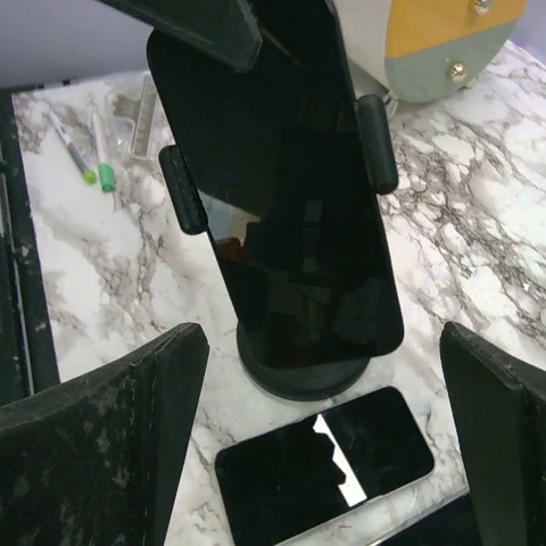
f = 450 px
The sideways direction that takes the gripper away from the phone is right.
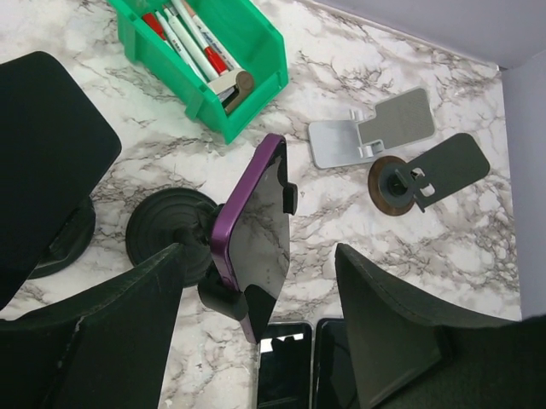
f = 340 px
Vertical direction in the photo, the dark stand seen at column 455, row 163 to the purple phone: down.
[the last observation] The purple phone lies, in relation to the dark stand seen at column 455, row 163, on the left side of it in the image.
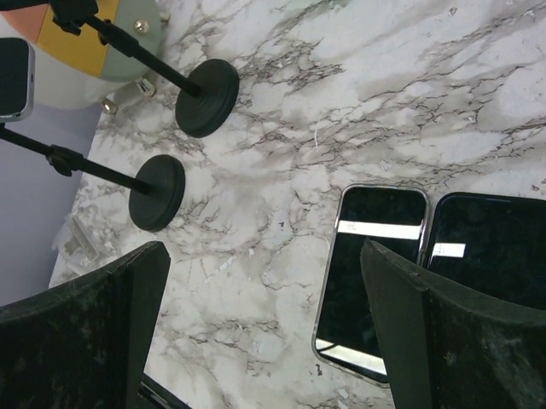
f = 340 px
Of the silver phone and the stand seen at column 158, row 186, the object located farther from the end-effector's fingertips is the stand.
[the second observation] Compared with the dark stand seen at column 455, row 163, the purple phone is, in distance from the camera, closer.
